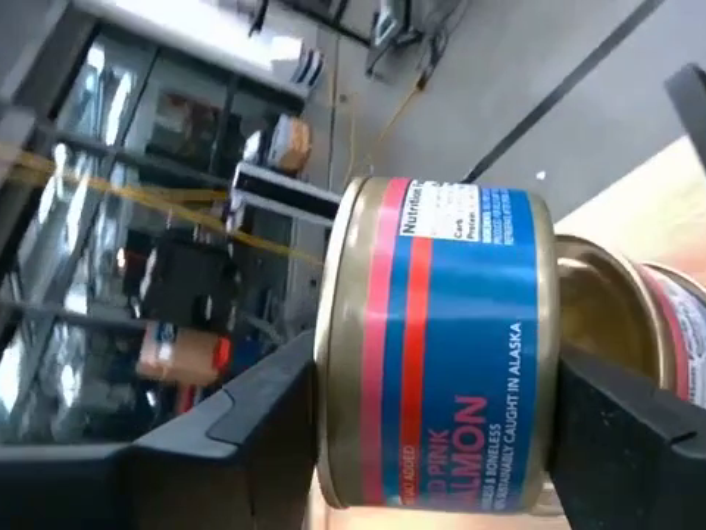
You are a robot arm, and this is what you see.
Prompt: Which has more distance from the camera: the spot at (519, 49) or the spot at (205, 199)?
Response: spot at (205, 199)

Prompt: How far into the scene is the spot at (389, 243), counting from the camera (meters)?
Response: 0.09

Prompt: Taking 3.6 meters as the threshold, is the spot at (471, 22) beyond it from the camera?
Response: No.

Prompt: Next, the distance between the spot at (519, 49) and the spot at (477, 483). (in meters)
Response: 2.30

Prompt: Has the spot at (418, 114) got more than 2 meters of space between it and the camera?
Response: Yes.

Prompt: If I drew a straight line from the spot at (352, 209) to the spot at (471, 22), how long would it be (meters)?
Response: 2.79

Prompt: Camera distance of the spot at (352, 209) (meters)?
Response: 0.10

